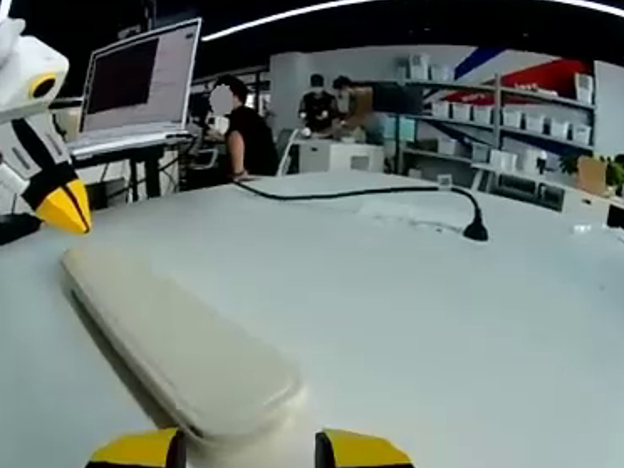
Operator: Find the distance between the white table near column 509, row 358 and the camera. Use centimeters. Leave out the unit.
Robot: 19.7
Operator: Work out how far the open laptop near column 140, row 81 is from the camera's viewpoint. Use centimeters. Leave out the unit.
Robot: 63.3
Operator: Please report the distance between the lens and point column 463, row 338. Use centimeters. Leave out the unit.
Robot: 22.1
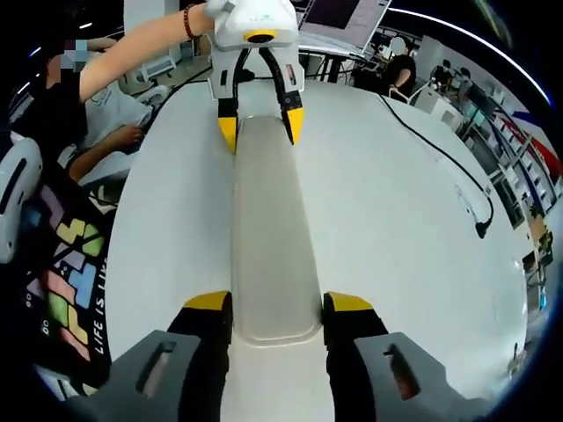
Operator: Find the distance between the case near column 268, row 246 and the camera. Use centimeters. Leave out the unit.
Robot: 12.2
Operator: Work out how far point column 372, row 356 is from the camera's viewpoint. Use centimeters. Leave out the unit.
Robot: 4.4
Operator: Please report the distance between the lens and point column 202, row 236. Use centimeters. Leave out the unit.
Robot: 16.0
